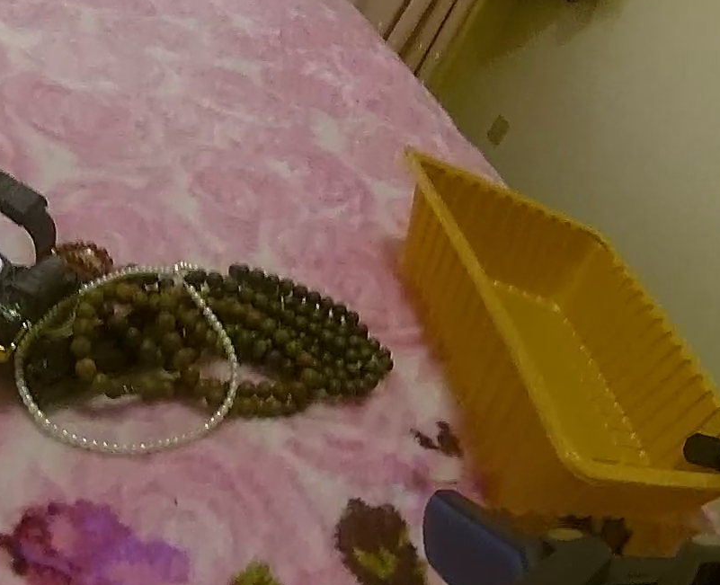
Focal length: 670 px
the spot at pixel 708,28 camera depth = 141 cm
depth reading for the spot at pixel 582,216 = 173 cm
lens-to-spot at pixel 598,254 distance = 50 cm
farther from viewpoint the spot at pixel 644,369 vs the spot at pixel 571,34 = The spot at pixel 571,34
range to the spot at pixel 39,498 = 19 cm
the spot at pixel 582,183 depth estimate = 175 cm
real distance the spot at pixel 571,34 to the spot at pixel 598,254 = 161 cm
